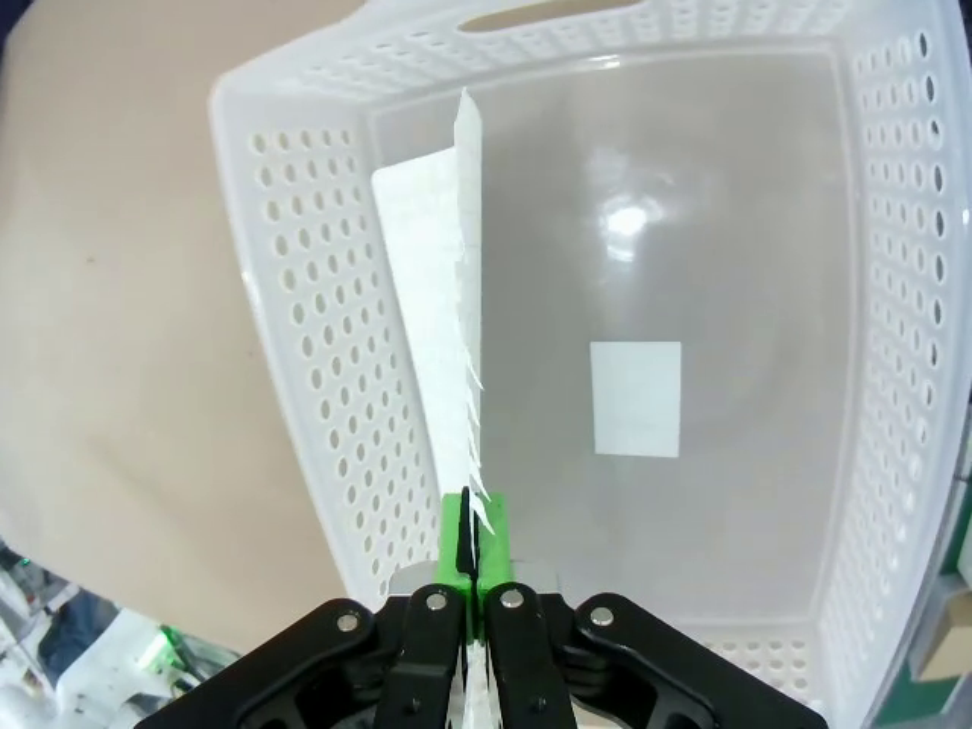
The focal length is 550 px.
* **required jaw opening for the small white label:** 36 millimeters
* **distance the white perforated basket at (296, 302) to the small white label at (635, 398):** 133 millimeters
* **the white perforated basket depth:** 179 millimeters
